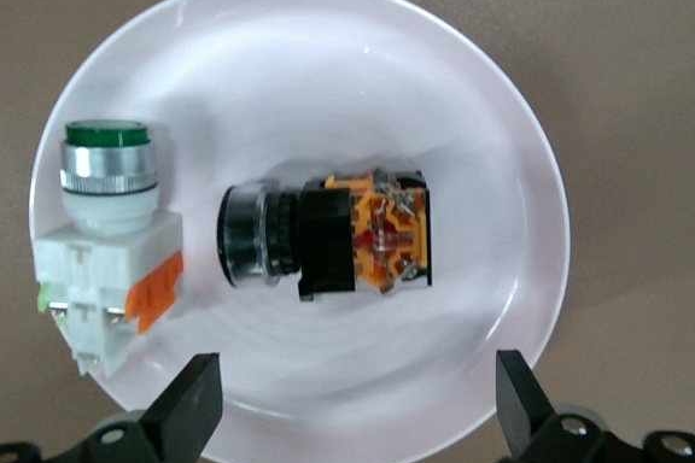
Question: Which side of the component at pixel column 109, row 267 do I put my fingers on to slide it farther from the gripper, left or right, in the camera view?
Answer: Right

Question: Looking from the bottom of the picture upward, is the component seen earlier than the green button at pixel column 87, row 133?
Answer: Yes

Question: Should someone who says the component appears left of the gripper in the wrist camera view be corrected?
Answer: No

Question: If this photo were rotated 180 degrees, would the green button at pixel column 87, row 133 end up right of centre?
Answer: Yes

